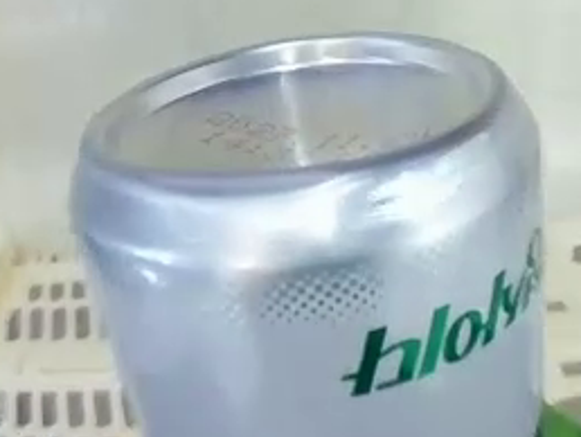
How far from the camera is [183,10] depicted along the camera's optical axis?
33.8 centimetres

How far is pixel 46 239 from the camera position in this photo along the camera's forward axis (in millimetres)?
399

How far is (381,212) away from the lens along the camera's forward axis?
8.0 centimetres

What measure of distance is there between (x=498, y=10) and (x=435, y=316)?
0.27 meters

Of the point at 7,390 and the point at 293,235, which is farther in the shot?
the point at 7,390

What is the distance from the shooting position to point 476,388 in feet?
0.30

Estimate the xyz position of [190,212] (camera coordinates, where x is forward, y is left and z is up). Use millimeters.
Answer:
(82, 10, 1)

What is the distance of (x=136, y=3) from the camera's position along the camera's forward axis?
33.7cm

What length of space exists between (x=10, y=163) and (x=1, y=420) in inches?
5.21

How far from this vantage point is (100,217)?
89 mm

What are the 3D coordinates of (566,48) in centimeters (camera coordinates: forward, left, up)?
(33.4, -11.9, 7.2)

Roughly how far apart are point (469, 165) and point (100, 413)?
0.823ft

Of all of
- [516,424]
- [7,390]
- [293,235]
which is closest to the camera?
[293,235]

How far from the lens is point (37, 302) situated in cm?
37.1

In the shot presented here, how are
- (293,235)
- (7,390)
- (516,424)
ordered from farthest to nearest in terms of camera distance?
(7,390) → (516,424) → (293,235)

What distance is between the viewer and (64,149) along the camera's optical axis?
37.4cm

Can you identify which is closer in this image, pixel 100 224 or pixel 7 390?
pixel 100 224

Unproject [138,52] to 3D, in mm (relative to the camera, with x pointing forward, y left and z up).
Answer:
(348, 67, 72)

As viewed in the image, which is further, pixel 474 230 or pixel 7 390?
pixel 7 390

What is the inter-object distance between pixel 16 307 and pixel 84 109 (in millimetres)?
98

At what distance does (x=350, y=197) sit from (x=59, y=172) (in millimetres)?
324

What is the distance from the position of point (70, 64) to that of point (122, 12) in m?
0.04

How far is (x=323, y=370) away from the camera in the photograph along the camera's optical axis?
0.280ft
